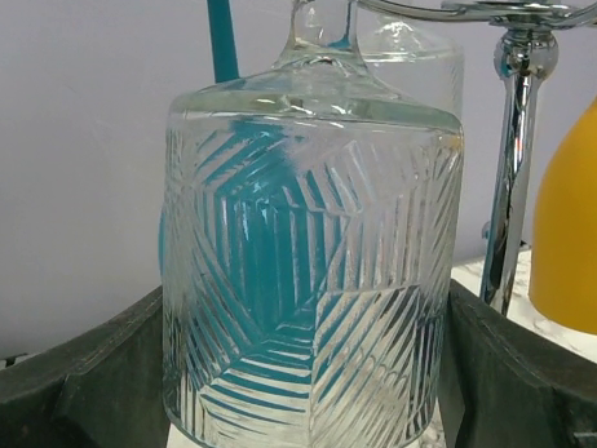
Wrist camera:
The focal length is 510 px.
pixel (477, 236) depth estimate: 71.3 centimeters.
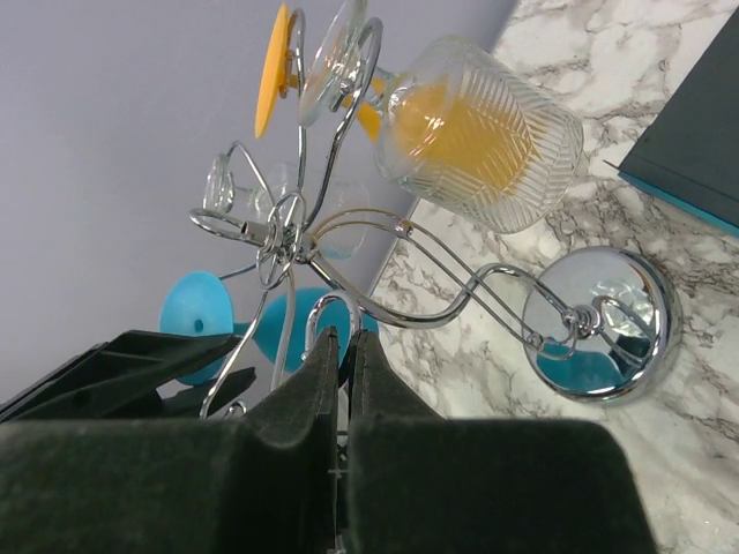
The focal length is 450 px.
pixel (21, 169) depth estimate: 51.5 centimeters.
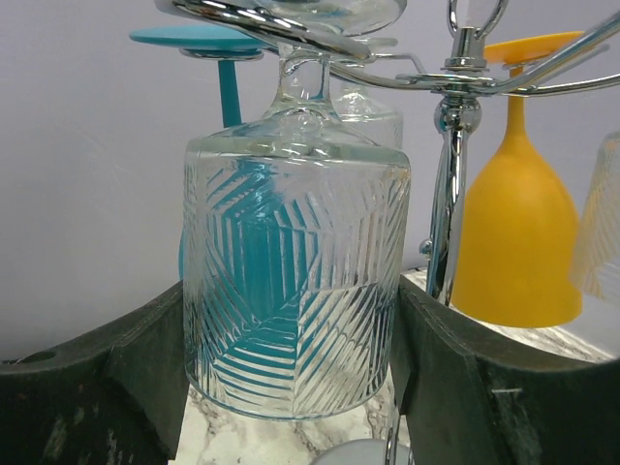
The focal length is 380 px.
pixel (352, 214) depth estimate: 9.7 centimeters.
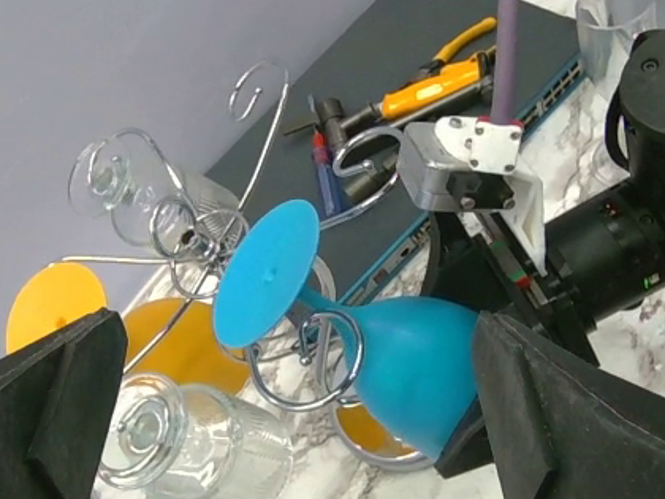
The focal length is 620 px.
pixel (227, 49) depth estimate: 74.6 centimeters.
